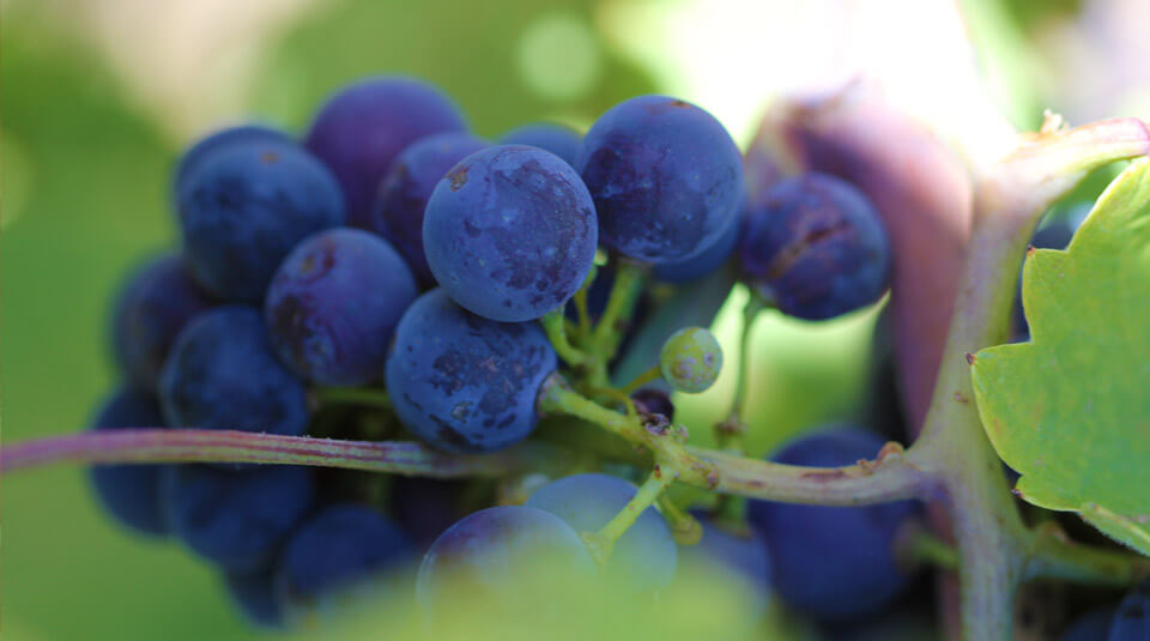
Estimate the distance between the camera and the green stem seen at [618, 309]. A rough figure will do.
~9cm

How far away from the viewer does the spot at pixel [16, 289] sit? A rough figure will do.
~15cm

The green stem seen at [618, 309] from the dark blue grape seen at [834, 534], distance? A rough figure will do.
~3cm

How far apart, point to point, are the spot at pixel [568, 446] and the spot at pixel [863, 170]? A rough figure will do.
~4cm

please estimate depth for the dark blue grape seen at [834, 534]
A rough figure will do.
~11cm

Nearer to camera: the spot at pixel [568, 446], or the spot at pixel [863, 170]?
the spot at pixel [568, 446]

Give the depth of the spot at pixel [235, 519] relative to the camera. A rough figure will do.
~10cm

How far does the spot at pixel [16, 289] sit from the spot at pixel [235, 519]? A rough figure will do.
~7cm

